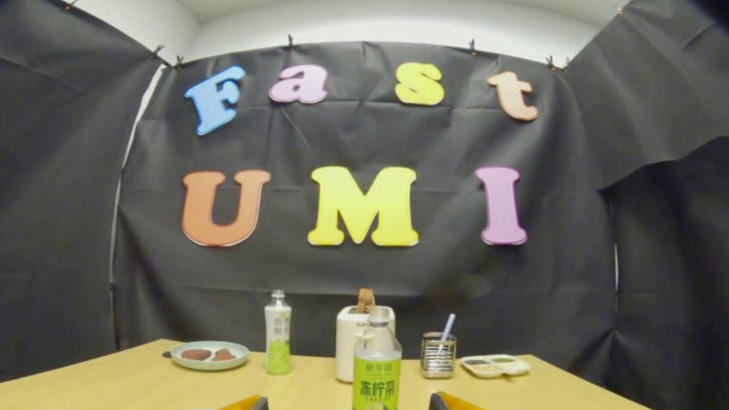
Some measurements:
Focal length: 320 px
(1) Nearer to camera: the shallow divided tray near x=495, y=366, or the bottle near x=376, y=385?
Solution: The bottle
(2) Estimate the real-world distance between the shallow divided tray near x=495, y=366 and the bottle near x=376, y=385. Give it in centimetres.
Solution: 47.5 cm
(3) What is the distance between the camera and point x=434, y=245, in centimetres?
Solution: 94.2 cm
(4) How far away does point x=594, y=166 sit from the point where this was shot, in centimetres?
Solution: 97.1 cm
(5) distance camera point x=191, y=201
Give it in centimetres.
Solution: 100.5 cm
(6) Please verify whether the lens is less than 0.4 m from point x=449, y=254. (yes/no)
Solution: No
